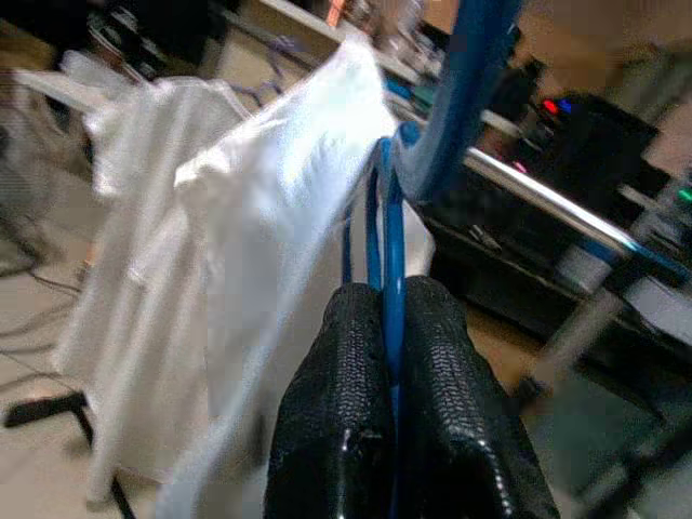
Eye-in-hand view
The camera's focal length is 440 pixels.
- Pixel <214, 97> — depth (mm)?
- ~663 mm.
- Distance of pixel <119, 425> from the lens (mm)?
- ~766 mm.
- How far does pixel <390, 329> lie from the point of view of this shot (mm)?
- ~77 mm.
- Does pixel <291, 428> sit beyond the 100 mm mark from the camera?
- No.
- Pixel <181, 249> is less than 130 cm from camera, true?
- Yes.
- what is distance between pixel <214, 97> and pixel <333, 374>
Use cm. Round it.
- ~68 cm.
